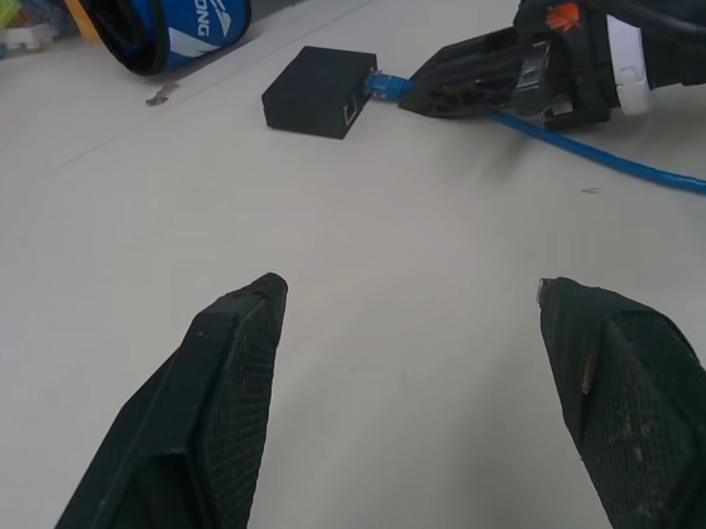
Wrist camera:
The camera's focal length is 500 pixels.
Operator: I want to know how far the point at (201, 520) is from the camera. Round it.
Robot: around 6 cm
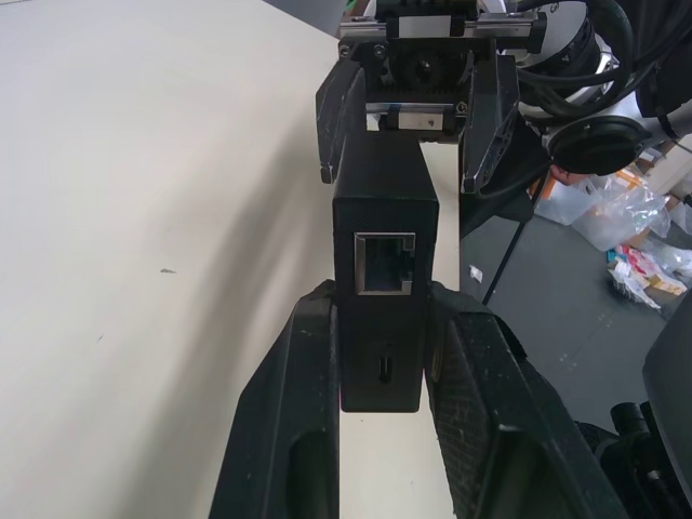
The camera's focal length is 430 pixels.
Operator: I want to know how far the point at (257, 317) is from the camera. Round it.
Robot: around 21 cm
